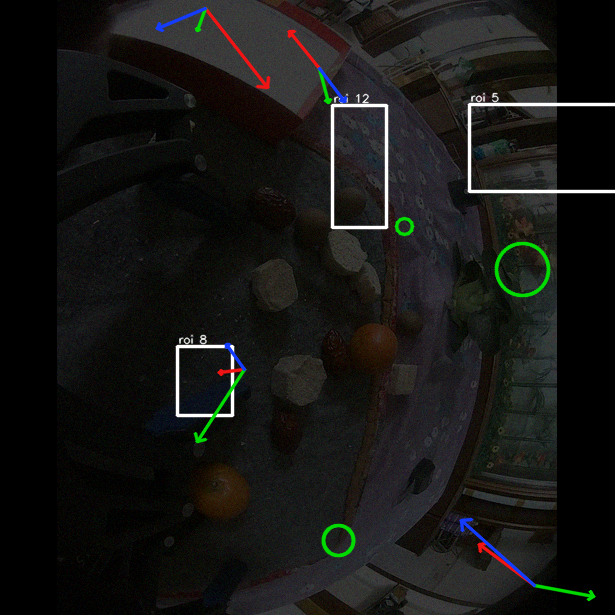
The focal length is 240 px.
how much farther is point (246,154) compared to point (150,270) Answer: Approx. 2.7 centimeters.
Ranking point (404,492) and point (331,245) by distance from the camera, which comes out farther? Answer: Point (404,492).
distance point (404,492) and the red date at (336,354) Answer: Approx. 31.4 centimeters.
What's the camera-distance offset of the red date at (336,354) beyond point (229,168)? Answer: Approx. 3.5 centimeters.
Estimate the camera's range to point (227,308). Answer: Approx. 11.6 centimeters.
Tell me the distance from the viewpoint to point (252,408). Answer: Approx. 12.3 centimeters.
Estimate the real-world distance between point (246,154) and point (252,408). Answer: Approx. 14.9 centimeters.
